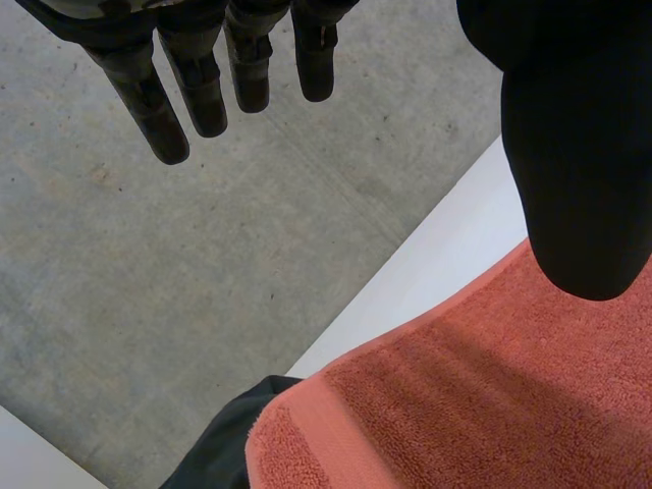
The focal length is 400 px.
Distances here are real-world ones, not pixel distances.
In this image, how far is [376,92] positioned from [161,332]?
0.516 metres

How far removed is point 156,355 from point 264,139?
0.369 metres

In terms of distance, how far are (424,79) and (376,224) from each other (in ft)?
0.876

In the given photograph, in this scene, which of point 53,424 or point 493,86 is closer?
point 53,424

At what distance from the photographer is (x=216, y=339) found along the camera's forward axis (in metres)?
0.614

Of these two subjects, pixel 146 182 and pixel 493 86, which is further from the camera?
pixel 493 86

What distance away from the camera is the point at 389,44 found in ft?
2.218

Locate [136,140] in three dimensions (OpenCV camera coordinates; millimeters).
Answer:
(-284, -161, 592)

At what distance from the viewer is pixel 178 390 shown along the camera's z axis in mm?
602

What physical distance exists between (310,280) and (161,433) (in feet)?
1.052

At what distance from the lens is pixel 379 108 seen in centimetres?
67.1

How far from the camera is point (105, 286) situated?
0.582 m

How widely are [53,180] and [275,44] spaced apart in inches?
15.43

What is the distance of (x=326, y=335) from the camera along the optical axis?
0.619m

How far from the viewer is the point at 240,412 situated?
322mm

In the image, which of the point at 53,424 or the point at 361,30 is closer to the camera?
the point at 53,424

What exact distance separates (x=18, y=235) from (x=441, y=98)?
69.3cm

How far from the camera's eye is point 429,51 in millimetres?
691

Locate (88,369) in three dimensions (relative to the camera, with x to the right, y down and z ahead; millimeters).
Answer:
(-347, 177, 576)

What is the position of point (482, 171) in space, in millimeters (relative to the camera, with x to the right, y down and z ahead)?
(244, -120, 626)

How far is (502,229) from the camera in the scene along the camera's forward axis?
16.05 inches
